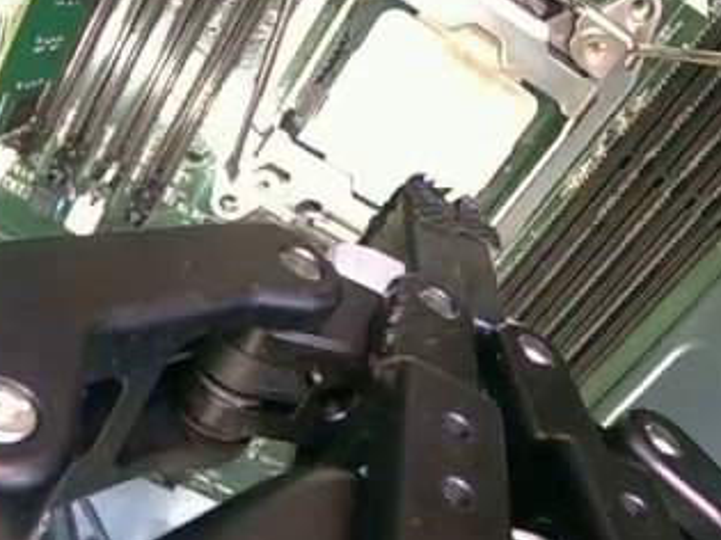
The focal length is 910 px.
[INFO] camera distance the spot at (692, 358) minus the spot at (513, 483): 130 mm
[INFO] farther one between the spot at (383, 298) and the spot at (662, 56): the spot at (662, 56)
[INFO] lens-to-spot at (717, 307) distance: 235 mm
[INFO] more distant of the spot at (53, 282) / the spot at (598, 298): the spot at (598, 298)
